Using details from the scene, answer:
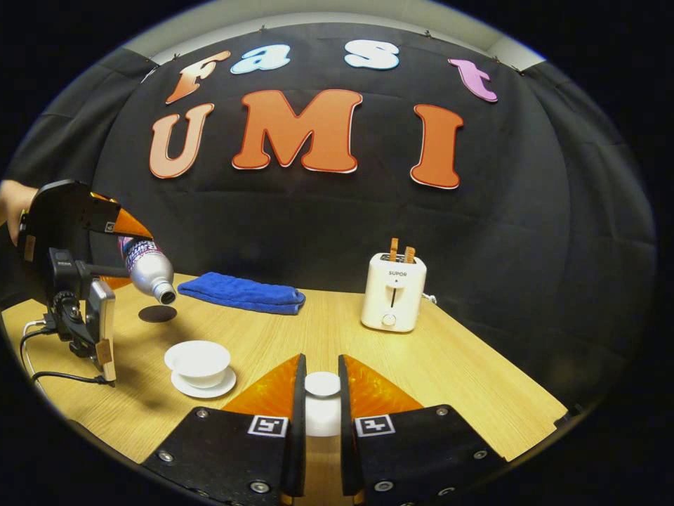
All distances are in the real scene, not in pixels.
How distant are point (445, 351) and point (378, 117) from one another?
669 mm

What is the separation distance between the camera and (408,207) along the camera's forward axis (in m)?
0.600

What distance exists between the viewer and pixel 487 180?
0.531m

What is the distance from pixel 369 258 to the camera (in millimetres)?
665

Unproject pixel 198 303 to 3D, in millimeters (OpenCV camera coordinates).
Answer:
(-360, 150, 489)

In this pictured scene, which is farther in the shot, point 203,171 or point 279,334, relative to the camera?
point 203,171

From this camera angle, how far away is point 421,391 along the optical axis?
0.239 m

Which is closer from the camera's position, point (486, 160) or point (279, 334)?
point (279, 334)

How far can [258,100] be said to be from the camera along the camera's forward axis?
521mm

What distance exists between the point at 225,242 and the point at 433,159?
0.701 meters

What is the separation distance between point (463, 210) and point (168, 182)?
0.975 m

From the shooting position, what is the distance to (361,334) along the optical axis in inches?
17.39

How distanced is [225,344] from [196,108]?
33.47 inches

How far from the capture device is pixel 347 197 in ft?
1.996

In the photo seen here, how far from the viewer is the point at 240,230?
0.654 meters

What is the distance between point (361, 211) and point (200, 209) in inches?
20.26

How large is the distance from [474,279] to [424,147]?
0.476m

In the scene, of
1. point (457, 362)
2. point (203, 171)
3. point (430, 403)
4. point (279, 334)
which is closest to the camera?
point (430, 403)

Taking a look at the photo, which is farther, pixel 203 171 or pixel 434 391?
pixel 203 171

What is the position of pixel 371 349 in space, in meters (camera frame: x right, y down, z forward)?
(0.067, 0.203, 0.379)

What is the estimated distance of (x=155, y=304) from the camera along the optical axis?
1.361 ft

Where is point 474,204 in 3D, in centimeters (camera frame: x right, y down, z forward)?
(41.2, -16.4, 56.5)

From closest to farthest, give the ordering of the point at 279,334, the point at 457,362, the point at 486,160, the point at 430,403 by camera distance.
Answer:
the point at 430,403, the point at 457,362, the point at 279,334, the point at 486,160
